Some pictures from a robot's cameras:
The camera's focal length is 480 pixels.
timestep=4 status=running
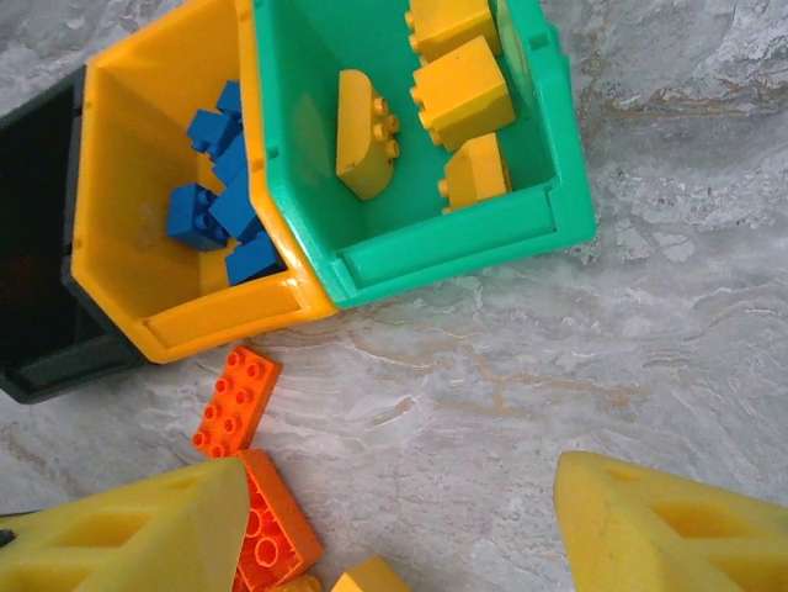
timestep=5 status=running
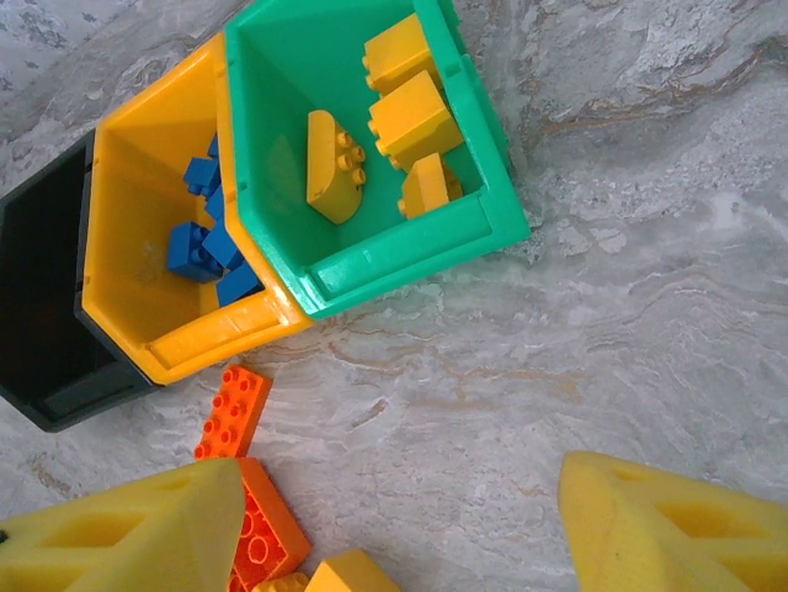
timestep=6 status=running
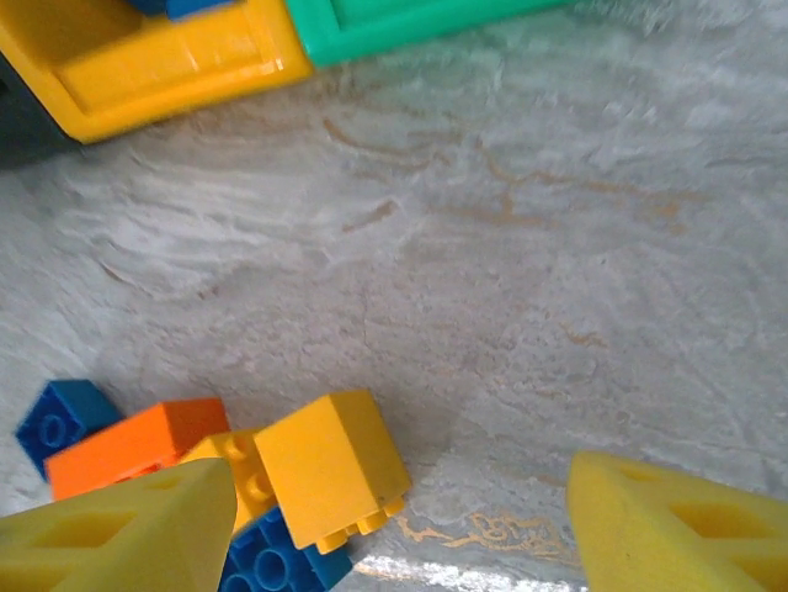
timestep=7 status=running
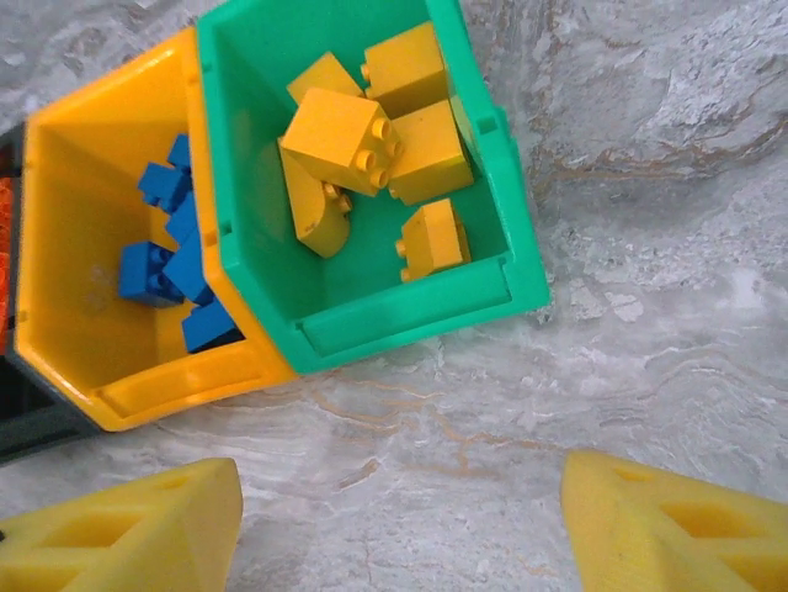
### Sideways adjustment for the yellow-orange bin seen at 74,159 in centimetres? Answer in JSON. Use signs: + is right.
{"right_cm": -19}

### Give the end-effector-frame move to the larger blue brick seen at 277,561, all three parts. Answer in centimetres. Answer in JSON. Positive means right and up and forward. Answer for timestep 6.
{"right_cm": -4, "up_cm": -8, "forward_cm": 4}

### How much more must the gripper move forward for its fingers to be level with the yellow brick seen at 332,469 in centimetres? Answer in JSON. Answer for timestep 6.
{"value_cm": 4}

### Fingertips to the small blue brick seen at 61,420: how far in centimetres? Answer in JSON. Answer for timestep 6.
{"value_cm": 18}

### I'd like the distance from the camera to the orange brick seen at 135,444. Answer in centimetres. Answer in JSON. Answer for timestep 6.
{"value_cm": 18}

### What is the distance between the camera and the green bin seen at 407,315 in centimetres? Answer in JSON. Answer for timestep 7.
{"value_cm": 21}

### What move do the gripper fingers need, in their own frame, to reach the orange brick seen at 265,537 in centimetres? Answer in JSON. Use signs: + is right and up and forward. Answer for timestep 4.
{"right_cm": -6, "up_cm": -13, "forward_cm": 9}

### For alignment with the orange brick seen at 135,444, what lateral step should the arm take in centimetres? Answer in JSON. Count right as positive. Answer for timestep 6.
{"right_cm": -10}

